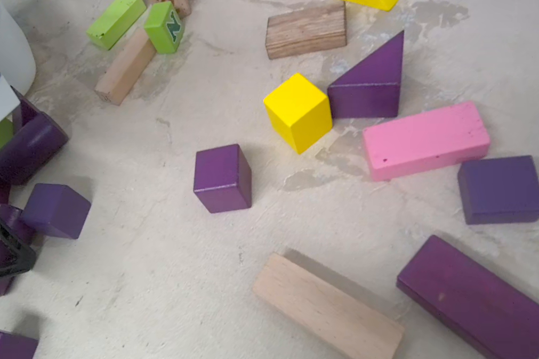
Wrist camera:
(1) If the plain wooden bar at (328,315) should be pushed away from the long purple bar at (477,306), do the fingers go on its right or left side in the camera image?
Solution: right
(2) Counting items across the picture from one side, which side, right or left, should you count from for the long purple bar at (477,306) to be counted before the purple triangle?
Solution: right
(3) Would a block dropped immediately to the image-left of the purple triangle crowd the space between the purple triangle and the purple cube at (222,179)?
Solution: yes
(4) To put the pink bar at (425,140) on the opposite side of the plain wooden bar at (328,315) in the camera's view, should it be moved right or left?
Solution: left
(5) Suppose the picture is reflected across a vertical line. Would the purple cube at (222,179) then sit to the left or right of the pink bar at (425,140)?
Solution: right
